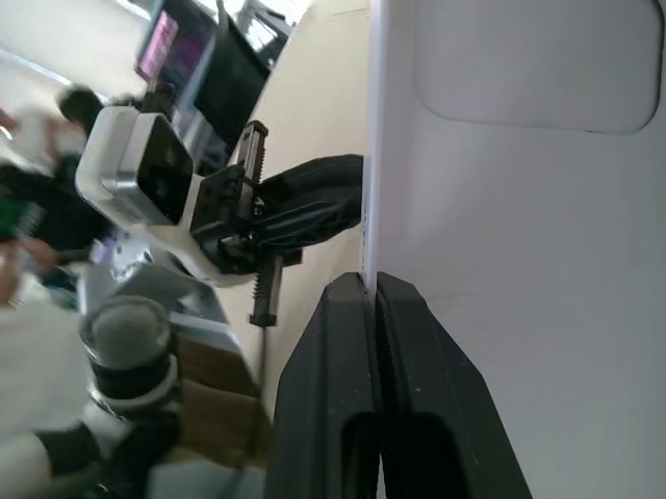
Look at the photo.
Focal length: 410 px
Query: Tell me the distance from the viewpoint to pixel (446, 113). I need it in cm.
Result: Somewhere near 11.8 cm.
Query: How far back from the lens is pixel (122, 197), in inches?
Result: Close to 6.5 in.
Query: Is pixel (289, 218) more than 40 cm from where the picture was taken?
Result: No
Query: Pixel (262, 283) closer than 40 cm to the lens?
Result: Yes
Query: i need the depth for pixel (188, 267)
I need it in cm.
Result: Estimated at 20.8 cm.
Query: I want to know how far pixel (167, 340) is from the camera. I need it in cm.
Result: The depth is 31.4 cm.
